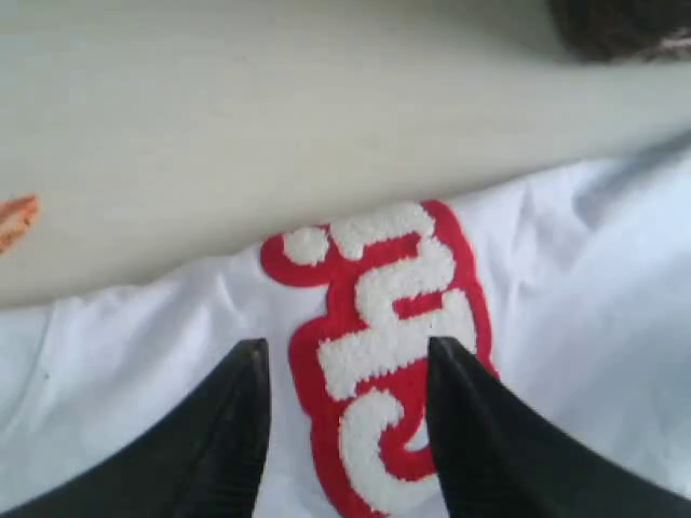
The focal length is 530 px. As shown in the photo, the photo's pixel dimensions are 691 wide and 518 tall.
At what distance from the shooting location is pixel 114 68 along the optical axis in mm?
236

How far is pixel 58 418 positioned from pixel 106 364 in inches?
0.98

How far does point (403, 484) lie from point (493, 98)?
0.211 m

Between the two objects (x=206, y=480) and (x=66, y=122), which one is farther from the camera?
(x=66, y=122)

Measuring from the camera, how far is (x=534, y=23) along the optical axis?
1.072 feet

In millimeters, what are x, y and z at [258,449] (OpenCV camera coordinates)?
(-17, 42, 105)

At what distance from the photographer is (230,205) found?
243 mm

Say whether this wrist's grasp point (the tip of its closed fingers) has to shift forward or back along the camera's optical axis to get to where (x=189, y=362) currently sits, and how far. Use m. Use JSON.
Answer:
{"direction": "forward", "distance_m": 0.106}

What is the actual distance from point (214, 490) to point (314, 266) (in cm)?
17.8

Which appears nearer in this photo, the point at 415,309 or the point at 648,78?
the point at 415,309

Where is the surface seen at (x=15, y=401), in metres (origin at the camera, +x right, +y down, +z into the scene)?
(-0.124, 0.063, 0.202)

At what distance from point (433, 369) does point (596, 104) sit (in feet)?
0.936

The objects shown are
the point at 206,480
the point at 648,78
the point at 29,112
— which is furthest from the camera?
the point at 648,78

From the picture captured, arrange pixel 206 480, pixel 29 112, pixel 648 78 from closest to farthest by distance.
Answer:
pixel 206 480, pixel 29 112, pixel 648 78

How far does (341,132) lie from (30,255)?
0.148 meters

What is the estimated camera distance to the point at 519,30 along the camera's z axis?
0.322 metres

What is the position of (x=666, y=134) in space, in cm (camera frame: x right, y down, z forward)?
(21.1, -6.6, 35.0)

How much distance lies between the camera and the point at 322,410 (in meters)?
0.241

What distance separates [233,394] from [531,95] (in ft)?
0.930

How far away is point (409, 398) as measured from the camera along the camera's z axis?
256mm

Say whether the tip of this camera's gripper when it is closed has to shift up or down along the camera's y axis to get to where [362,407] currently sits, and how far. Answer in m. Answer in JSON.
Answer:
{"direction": "down", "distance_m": 0.048}

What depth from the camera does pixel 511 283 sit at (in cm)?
28.7

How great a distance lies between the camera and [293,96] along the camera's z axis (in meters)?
0.264

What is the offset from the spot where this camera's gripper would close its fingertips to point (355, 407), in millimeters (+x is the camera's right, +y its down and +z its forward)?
(4, 48, 128)

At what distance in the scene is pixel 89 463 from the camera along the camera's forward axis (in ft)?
0.676

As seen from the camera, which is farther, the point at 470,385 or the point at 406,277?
the point at 406,277

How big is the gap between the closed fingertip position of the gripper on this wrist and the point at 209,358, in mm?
126
